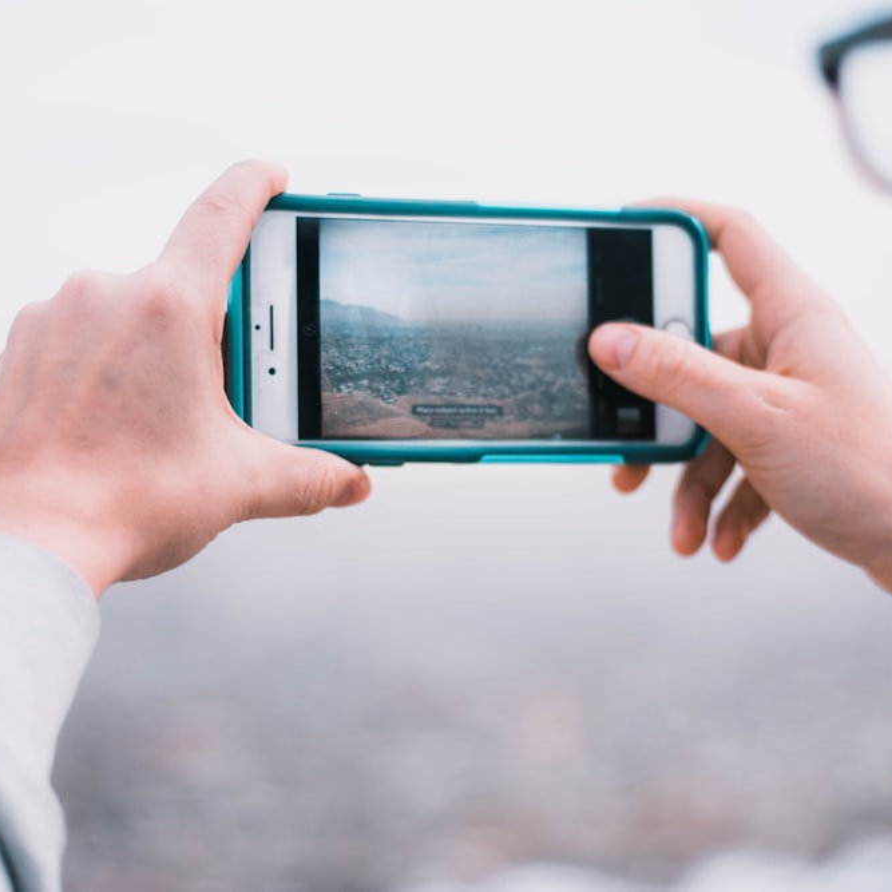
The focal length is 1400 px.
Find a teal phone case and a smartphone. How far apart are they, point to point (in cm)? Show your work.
Teal phone case: pixel (467, 448), depth ≈ 41.4 cm
Smartphone: pixel (456, 328), depth ≈ 42.2 cm
Offset in the image plane ≈ 3.6 cm
Depth offset = 42.2 − 41.4 = 0.8 cm
Total distance = √(offset in the image plane² + depth offset²) = √(3.6² + 0.8²) = 3.7 cm
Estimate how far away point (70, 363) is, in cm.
33.1
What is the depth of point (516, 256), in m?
0.425
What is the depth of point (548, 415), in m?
0.425
